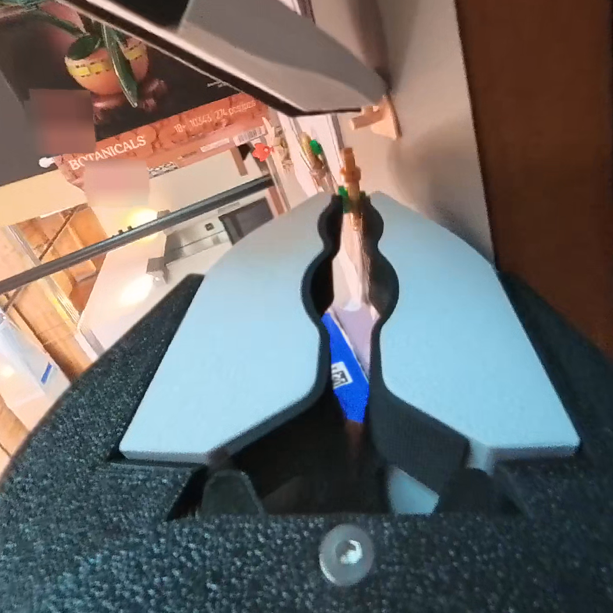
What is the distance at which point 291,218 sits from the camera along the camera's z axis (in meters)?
0.11

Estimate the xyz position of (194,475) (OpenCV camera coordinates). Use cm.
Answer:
(-1.4, 2.1, 6.8)

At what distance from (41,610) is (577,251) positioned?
10.8cm

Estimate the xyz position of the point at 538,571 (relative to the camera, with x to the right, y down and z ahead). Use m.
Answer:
(0.024, 0.026, 0.051)

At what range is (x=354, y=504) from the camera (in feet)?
0.31

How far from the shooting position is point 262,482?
0.08m

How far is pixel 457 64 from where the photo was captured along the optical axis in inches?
3.04

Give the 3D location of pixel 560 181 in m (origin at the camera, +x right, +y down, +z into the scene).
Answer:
(0.054, -0.027, 0.091)

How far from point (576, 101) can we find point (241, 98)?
0.38m

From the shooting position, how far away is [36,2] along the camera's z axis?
305mm

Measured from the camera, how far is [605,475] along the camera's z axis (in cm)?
6.1

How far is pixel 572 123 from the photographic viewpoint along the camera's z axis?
8.5cm

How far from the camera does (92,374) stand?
8.2 centimetres

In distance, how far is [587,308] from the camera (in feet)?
0.37
